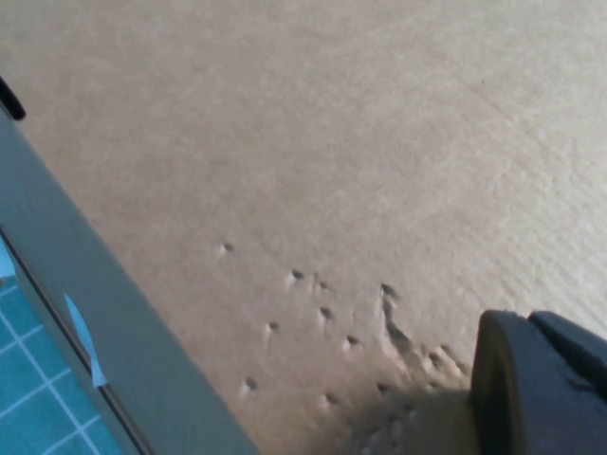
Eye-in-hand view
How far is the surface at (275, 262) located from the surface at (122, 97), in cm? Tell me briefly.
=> Going straight from the surface at (275, 262) to the surface at (122, 97) covers 6.2 centimetres.
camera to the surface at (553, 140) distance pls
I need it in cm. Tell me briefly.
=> The surface at (553, 140) sits 16.9 centimetres from the camera.
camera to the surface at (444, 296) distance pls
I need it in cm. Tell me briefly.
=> From where the picture was taken, the surface at (444, 296) is about 13.3 centimetres away.
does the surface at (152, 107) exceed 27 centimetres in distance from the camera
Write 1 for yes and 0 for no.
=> 0
